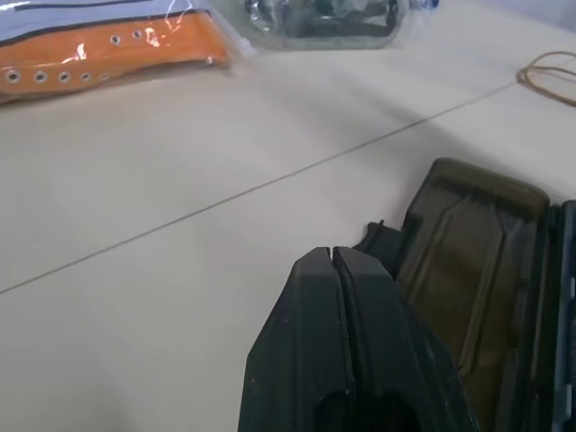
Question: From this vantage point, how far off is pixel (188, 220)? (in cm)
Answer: 23.9

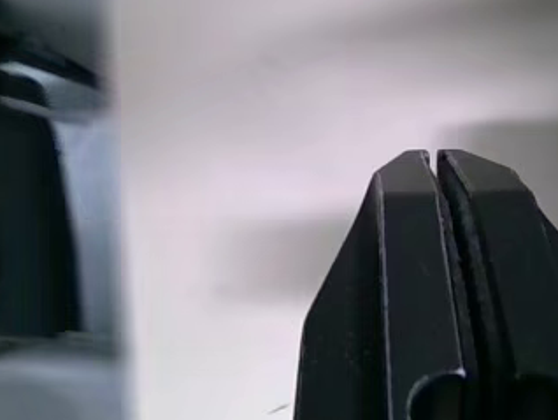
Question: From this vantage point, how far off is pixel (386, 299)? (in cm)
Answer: 6.5

